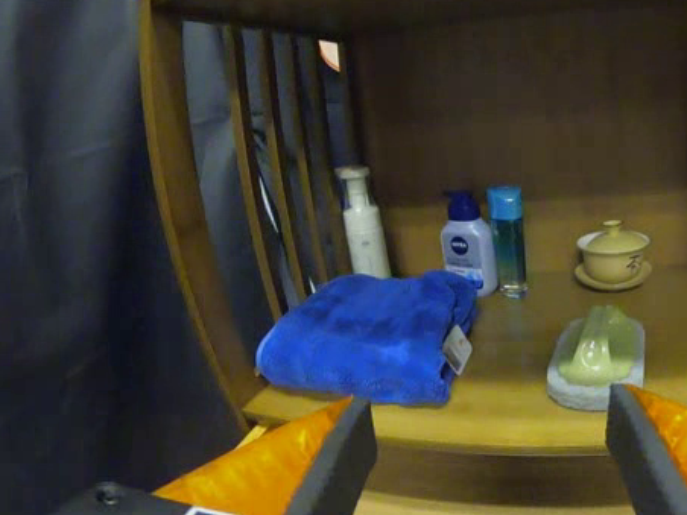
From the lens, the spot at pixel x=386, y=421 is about 0.37 m away.
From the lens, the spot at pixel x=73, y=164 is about 0.84 m away.
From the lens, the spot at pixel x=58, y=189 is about 0.82 m away.
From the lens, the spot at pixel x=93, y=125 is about 0.88 m away.
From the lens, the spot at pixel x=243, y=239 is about 1.19 m away.
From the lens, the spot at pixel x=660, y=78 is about 0.46 m away.
